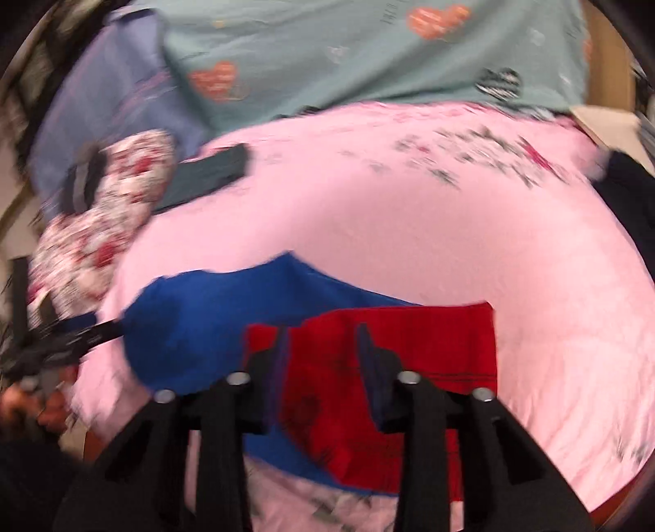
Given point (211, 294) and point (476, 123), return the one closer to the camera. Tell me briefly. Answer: Point (211, 294).
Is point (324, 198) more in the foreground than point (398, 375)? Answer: no
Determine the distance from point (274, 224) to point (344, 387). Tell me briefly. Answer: Estimated: 272 millimetres.
